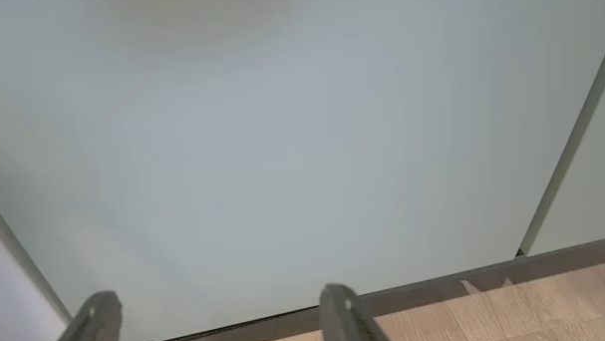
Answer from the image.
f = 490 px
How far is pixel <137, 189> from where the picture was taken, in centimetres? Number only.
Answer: 31.7
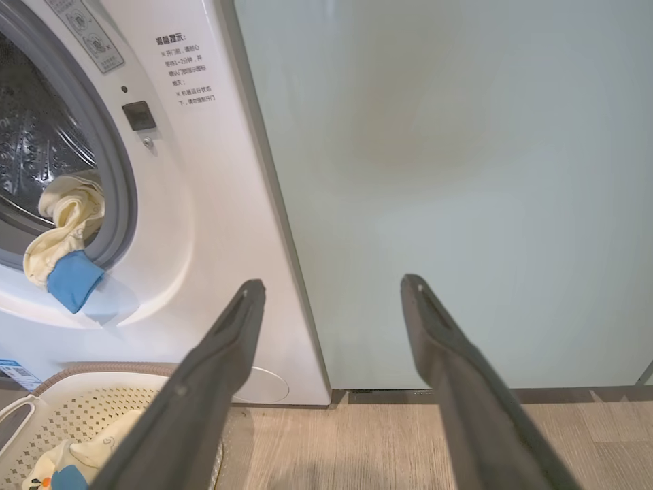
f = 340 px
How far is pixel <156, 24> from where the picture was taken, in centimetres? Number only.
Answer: 22.5
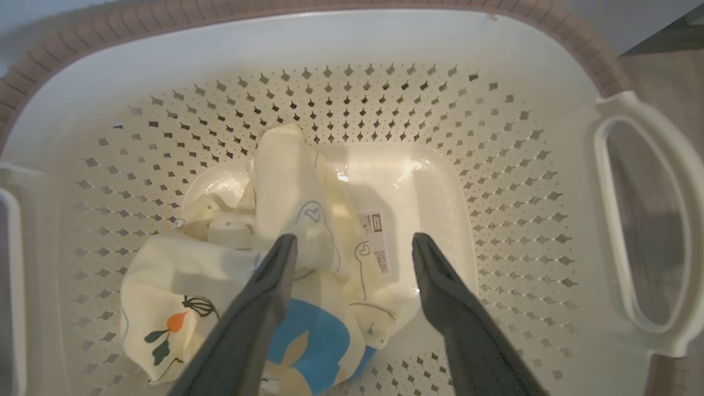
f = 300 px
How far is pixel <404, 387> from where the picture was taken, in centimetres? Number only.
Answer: 18.4
